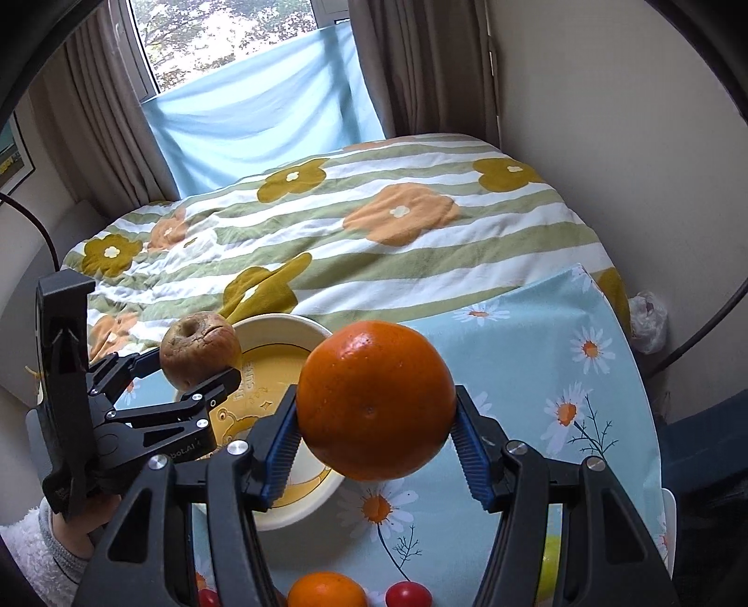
If you average the pixel positions of the orange at (375,397) and the apple at (201,344), is the result to the right or left of the orange at (375,397)?
[a] left
[b] right

a

Leaving out the nearer of the apple at (201,344) and the orange at (375,397) to the camera, is the orange at (375,397) the one left?
[a] no
[b] yes

a

Shove the orange at (375,397) away from the apple at (201,344): does it go left or right in this picture?
[a] right
[b] left

a

